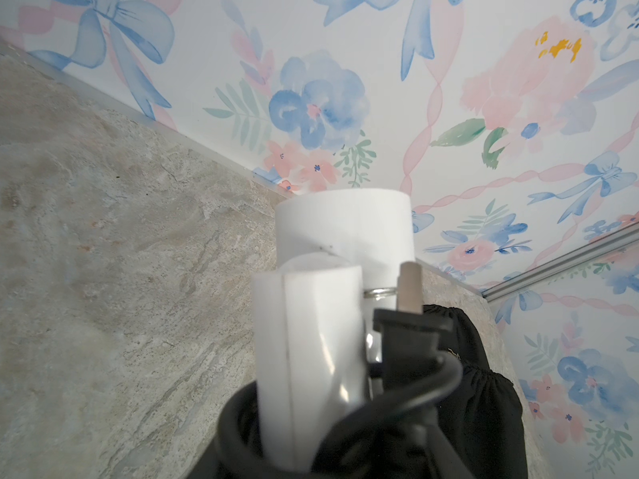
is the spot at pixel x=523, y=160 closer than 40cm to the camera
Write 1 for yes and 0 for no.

0

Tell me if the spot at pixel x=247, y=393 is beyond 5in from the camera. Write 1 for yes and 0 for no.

0

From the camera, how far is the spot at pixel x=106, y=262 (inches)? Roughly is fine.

11

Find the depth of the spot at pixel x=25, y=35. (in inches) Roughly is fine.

14

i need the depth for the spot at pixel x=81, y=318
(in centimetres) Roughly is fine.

25

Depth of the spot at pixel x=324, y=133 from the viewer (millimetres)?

452

